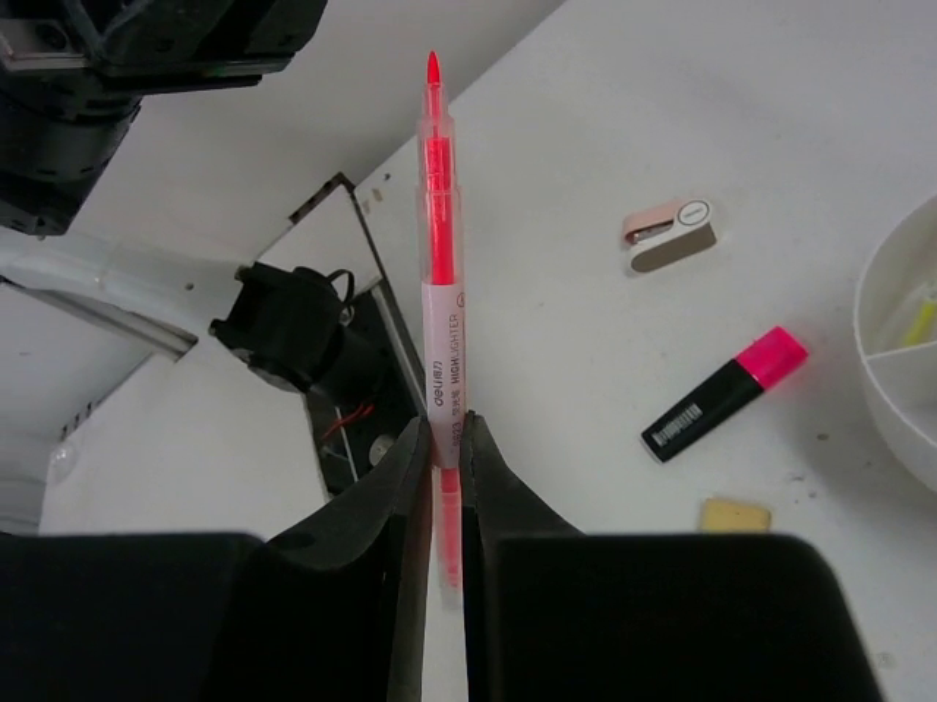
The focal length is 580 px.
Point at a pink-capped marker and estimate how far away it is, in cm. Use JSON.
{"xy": [776, 354], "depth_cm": 33.2}
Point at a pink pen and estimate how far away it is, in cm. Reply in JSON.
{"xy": [441, 212], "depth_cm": 11.6}
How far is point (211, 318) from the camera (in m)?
0.418
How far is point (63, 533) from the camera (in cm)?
73.4
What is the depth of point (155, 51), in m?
0.139
